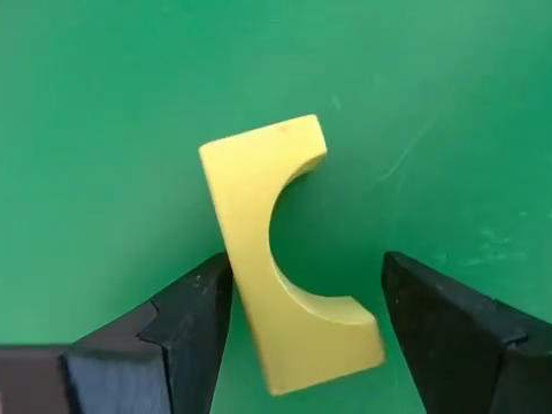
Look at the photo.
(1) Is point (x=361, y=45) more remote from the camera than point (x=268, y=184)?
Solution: Yes.
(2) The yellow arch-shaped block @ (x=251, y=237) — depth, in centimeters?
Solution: Approx. 9.1 cm.
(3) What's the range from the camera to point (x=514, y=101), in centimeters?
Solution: Approx. 11.3 cm.
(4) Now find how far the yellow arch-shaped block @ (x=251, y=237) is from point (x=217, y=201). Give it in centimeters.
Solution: Approx. 1.2 cm.
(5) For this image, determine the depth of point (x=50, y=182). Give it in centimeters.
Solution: Approx. 10.8 cm.
